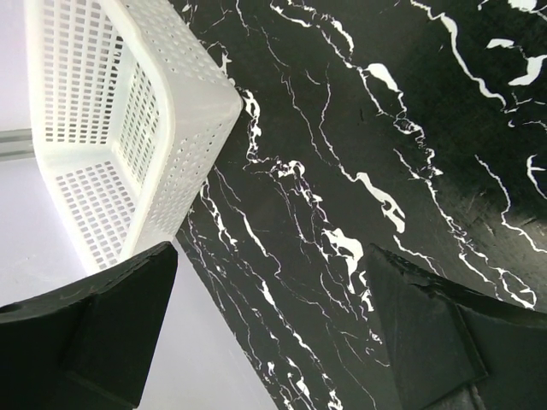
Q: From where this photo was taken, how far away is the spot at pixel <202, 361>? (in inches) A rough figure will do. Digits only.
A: 18
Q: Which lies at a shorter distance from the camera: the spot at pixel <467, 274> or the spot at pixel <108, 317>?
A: spot at pixel <108, 317>
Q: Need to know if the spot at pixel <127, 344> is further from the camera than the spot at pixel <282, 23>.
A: No.
